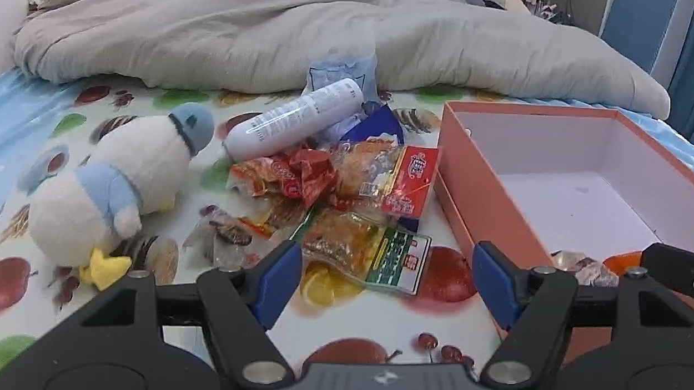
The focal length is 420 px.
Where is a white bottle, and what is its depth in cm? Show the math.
Pixel: (285, 126)
Edges: (286, 103), (302, 139)
Size in pixels = sqrt((302 - 286)**2 + (139 - 103)**2) = 39 px
Physical size ~ 5.5 cm
Depth = focal length * physical size / size in pixels = 420 * 5.5 / 39 = 59.2 cm
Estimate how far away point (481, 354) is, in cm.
34.2
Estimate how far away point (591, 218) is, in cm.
53.3
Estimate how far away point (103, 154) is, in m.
0.368
